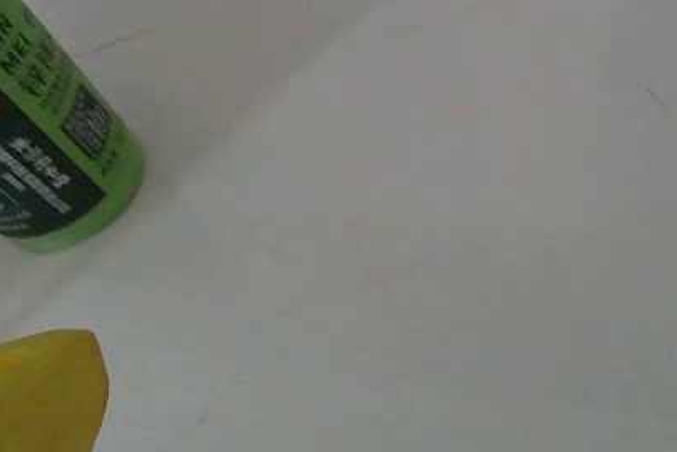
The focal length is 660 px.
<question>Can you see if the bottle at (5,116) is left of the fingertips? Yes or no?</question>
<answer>yes</answer>
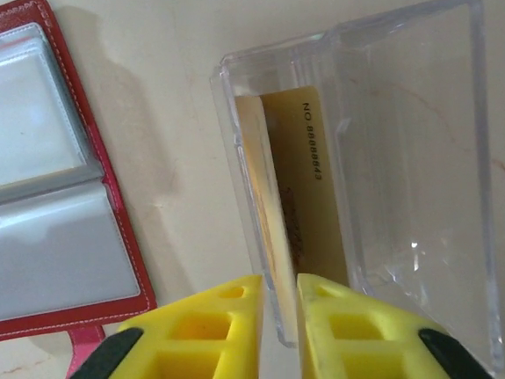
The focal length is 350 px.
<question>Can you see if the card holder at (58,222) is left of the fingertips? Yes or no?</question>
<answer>yes</answer>
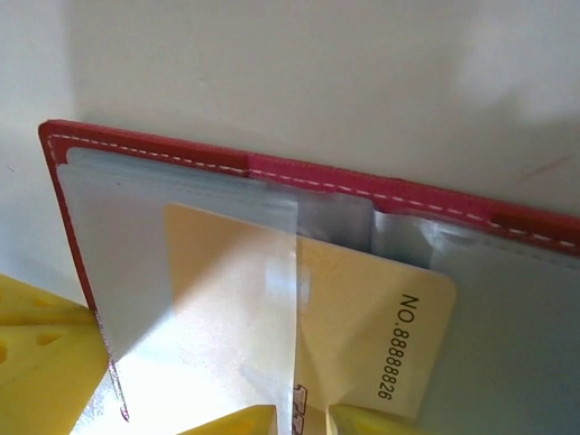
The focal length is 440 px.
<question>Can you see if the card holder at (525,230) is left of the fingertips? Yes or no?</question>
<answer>no</answer>
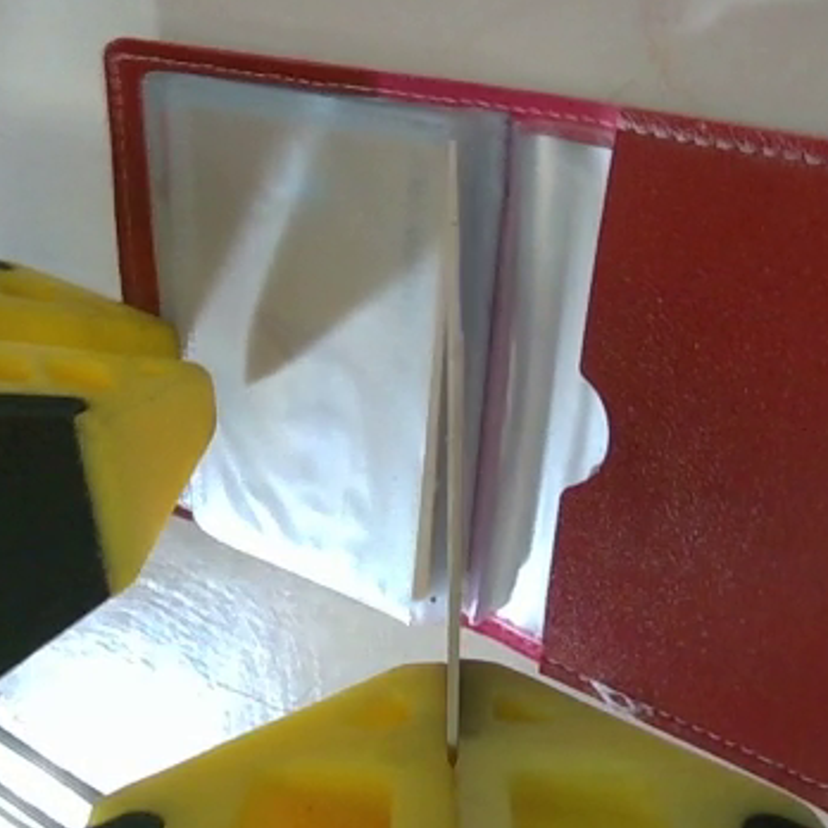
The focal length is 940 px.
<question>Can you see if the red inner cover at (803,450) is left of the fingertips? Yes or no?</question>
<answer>no</answer>
